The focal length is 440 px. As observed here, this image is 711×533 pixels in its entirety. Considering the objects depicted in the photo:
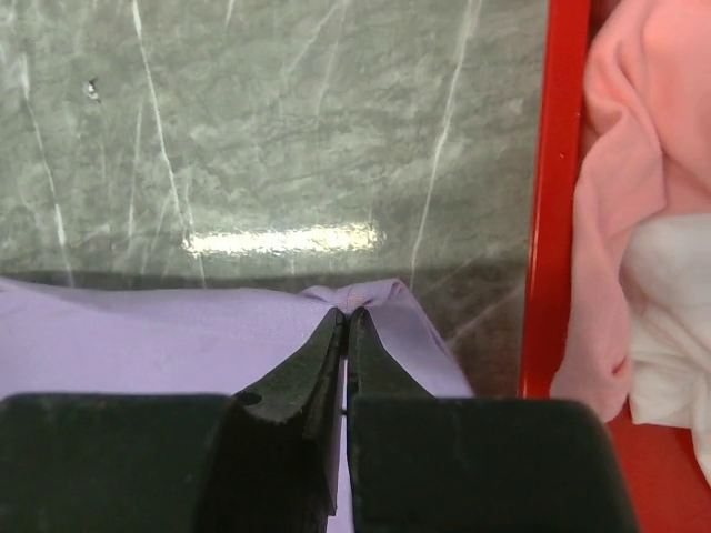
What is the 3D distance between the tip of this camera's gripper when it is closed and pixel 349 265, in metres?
0.117

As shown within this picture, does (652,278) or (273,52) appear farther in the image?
(273,52)

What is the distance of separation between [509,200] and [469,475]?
0.754ft

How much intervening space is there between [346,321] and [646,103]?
141 mm

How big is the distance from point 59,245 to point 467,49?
30.6 cm

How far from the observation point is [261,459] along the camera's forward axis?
44 mm

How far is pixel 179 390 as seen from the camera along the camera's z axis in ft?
0.976

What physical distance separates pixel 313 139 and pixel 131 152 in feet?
0.428

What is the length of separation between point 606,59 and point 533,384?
128 millimetres

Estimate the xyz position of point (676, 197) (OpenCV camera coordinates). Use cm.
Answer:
(12.7, -2.8, 17.6)

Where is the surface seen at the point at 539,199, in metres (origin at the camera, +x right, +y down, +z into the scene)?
(0.067, -0.025, 0.167)

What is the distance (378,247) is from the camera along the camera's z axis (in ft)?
0.854

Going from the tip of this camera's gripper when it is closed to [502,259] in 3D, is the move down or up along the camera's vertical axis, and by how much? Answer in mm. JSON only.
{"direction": "up", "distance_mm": 21}

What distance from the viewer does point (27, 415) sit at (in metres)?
0.033

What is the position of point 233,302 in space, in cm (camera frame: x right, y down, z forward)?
(-8.3, 2.4, 27.8)

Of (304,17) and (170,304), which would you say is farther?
(170,304)

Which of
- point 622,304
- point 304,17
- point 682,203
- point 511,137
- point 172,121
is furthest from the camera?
point 172,121

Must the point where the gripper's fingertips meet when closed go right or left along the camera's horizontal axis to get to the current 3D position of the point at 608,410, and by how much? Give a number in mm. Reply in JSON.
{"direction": "right", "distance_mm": 88}

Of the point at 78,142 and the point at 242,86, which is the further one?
the point at 78,142

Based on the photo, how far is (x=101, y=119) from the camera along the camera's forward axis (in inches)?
11.71

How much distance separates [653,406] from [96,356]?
13.85 inches

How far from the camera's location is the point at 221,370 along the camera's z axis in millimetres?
288

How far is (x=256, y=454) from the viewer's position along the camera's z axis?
4.2cm

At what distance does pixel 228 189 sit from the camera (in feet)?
0.917

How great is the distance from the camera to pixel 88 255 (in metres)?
0.308

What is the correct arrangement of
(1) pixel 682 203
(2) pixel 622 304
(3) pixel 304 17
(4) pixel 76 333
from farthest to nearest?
(4) pixel 76 333 → (3) pixel 304 17 → (1) pixel 682 203 → (2) pixel 622 304

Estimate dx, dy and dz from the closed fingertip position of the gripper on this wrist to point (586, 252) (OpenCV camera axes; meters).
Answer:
(0.086, -0.023, 0.009)
